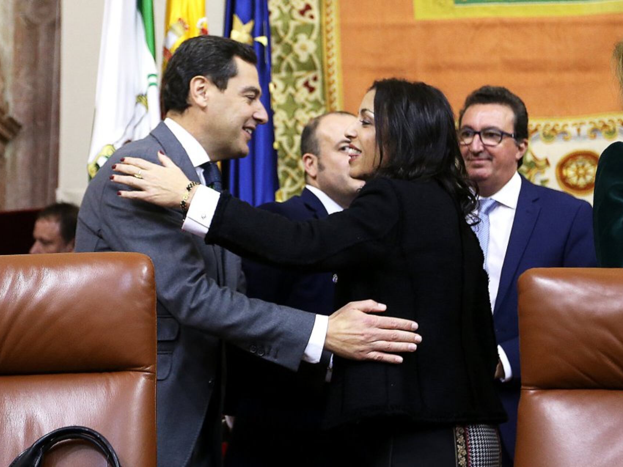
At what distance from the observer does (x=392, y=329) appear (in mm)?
1855

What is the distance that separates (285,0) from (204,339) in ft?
7.46

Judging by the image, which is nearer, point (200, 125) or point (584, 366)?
point (584, 366)

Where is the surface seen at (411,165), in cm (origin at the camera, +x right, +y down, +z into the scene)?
(23, -15, 205)

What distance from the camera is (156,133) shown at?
238cm

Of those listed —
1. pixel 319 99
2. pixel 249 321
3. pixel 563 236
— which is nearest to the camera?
pixel 249 321

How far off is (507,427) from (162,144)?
1220mm

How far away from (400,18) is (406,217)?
7.91 feet

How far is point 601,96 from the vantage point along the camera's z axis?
157 inches

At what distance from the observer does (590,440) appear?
5.33 ft

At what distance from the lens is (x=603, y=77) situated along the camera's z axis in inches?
158

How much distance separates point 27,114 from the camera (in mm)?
4365

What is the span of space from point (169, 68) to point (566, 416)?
4.93 ft

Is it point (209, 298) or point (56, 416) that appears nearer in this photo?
point (56, 416)

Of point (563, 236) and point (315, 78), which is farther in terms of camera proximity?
point (315, 78)

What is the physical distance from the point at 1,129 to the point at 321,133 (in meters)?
1.73

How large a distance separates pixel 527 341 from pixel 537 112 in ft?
8.36

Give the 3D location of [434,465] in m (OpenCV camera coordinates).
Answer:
(0.24, 0.46, 1.79)

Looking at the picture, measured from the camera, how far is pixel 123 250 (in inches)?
85.0

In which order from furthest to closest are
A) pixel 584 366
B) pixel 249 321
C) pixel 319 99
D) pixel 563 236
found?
pixel 319 99
pixel 563 236
pixel 249 321
pixel 584 366

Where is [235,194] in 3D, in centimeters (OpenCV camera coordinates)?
(-33, -17, 391)

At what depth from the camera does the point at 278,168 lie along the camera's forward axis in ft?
13.2

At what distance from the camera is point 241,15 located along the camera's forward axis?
3984 mm
